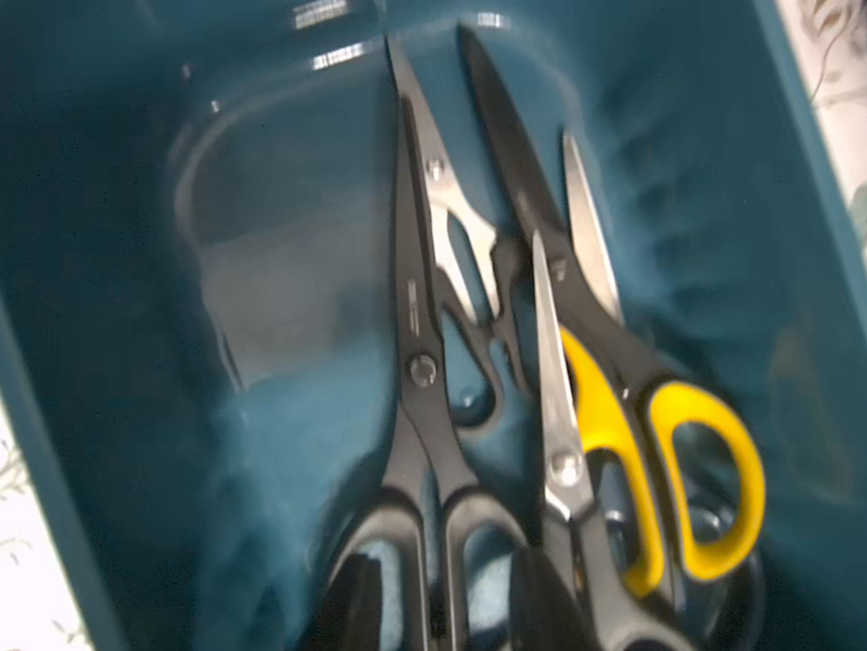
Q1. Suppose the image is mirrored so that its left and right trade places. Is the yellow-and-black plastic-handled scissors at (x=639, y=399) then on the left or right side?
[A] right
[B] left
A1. [B]

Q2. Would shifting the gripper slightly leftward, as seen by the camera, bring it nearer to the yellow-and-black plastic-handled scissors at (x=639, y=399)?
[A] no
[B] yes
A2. [A]

